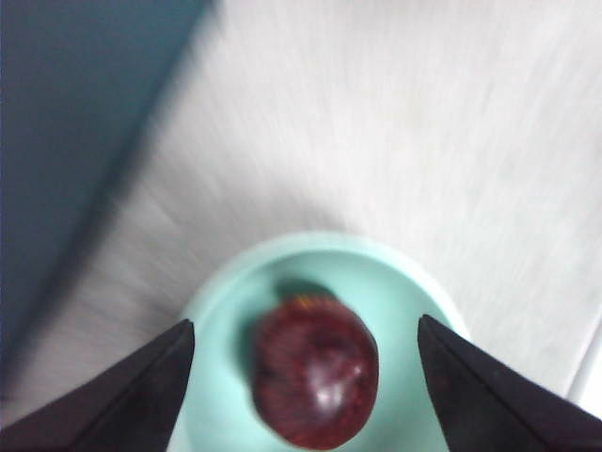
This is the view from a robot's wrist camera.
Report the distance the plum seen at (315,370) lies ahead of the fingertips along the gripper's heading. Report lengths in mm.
About 26 mm.

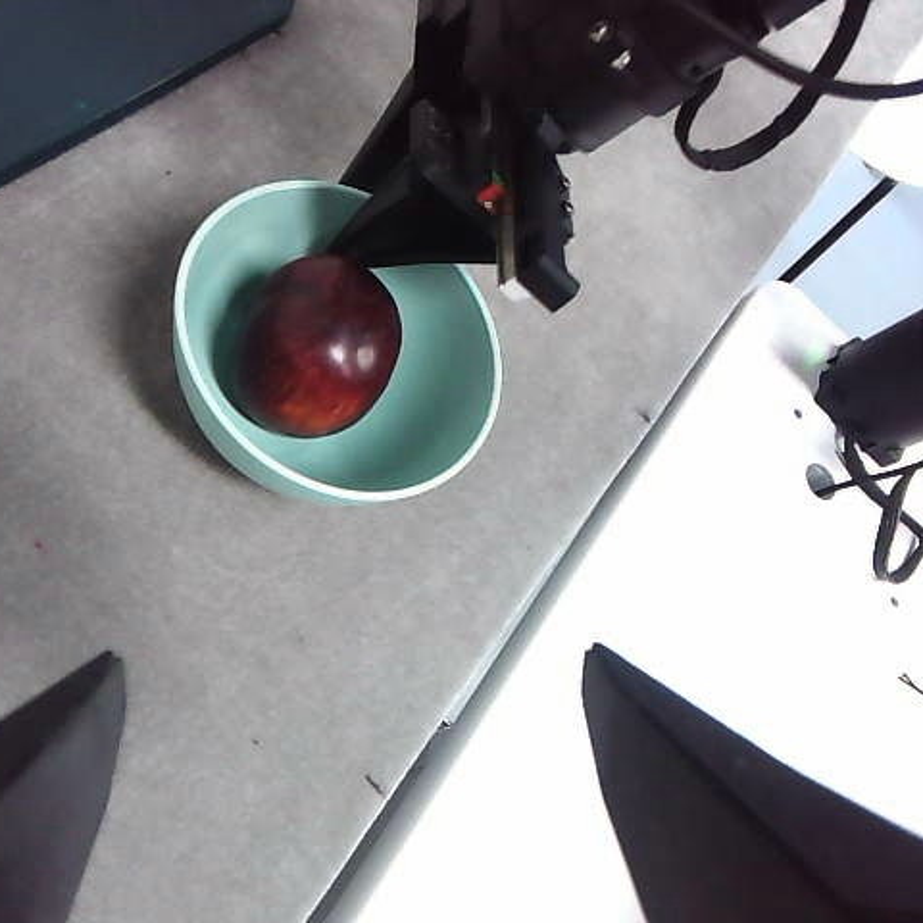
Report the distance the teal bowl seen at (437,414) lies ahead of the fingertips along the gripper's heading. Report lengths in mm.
About 207 mm.

